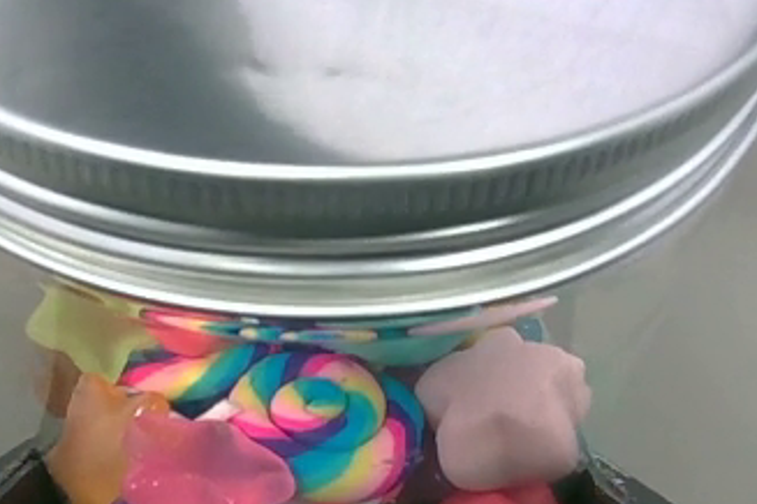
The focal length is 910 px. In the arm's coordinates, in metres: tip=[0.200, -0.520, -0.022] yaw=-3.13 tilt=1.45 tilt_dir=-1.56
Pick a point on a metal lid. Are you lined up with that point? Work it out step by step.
Metal lid: pixel (65, 109)
Spot straight below the gripper: (311, 471)
Offset right in the image ≈ -0.015 m
Offset up in the image ≈ -0.015 m (measured parallel to the ground, though from here the point appears above the landing spot)
Image right, in the arm's axes = (cos(yaw), sin(yaw)) = (cos(-3.13), sin(-3.13)) = (-1.000, -0.012)
Image up, in the arm's axes = (-sin(yaw), cos(yaw)) = (0.012, -1.000)
Move = offset right × image right + offset up × image up = -0.015 × (-1.000, -0.012) + (-0.015) × (0.012, -1.000) = (0.015, 0.015) m
Target = tip + move = (0.200, -0.520) + (0.015, 0.015) = (0.215, -0.505) m
Distance to move = √(0.015² + 0.015²) = 0.021 m
Lined up (within 0.02 m)? 0.021 ≥ 0.02, so no
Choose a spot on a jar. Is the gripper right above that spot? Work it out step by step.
Jar: pixel (311, 389)
Spot straight below the gripper: (311, 471)
Offset right in the image ≈ 0.002 m
Offset up in the image ≈ -0.020 m (measured parallel to the ground, though from here the point appears above the landing spot)
Image right, in the arm's axes = (cos(yaw), sin(yaw)) = (cos(-3.13), sin(-3.13)) = (-1.000, -0.012)
Image up, in the arm's axes = (-sin(yaw), cos(yaw)) = (0.012, -1.000)
Move = offset right × image right + offset up × image up = 0.002 × (-1.000, -0.012) + (-0.020) × (0.012, -1.000) = (-0.002, 0.020) m
Target = tip + move = (0.200, -0.520) + (-0.002, 0.020) = (0.198, -0.500) m
Distance to move = √((-0.002)² + 0.020²) = 0.02010 m
Lined up (within 0.02 m)? 0.02010 ≥ 0.02, so no
